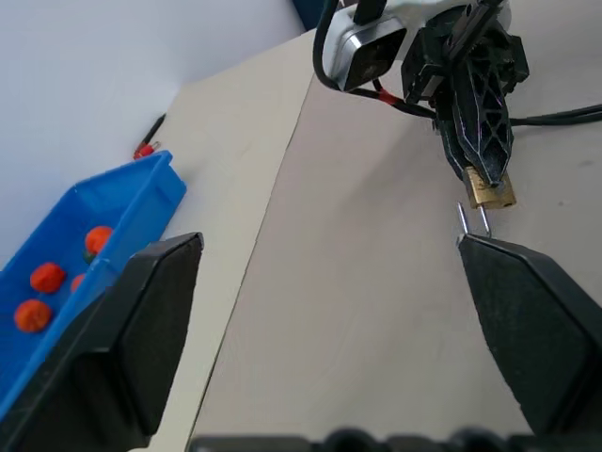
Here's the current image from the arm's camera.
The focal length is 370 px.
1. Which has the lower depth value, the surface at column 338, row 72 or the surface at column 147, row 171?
The surface at column 338, row 72
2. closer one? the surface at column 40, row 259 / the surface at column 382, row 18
The surface at column 382, row 18
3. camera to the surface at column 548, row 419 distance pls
Roughly 6.8 centimeters
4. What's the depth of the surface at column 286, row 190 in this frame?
Roughly 41.5 centimeters
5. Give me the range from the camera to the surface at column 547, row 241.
Roughly 22.0 centimeters
